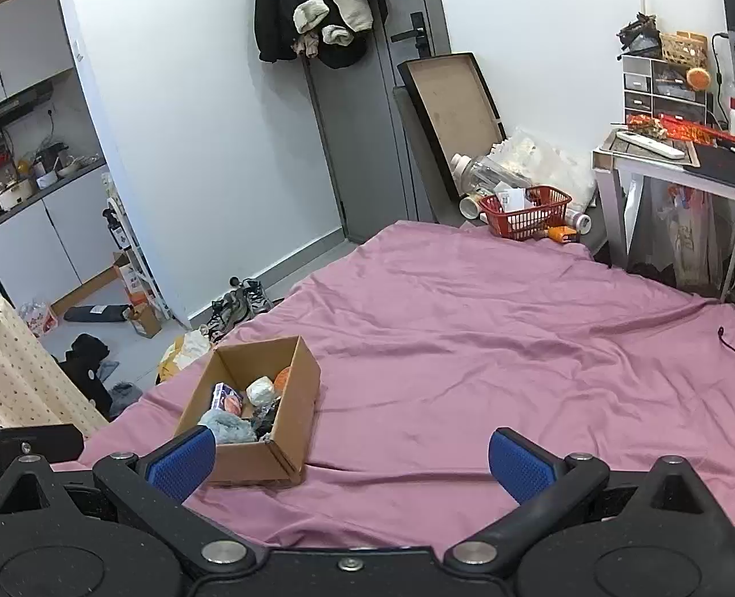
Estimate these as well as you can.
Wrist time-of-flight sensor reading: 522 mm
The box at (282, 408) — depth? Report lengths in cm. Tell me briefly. The camera is separated from the box at (282, 408) by 47.8 centimetres.
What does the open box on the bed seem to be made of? Brown cardboard
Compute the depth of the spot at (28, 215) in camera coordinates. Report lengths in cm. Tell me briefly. Along the camera's viewing axis, the spot at (28, 215) is 187.8 centimetres out.
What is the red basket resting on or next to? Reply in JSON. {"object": "red basket", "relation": "next to", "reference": "large clear plastic jar"}
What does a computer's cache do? A cache keeps frequently used data close at hand so it can be accessed faster.
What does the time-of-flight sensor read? The time-of-flight sensor reads 522 mm.
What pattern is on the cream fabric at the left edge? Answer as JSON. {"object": "cream fabric", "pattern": "small dots"}
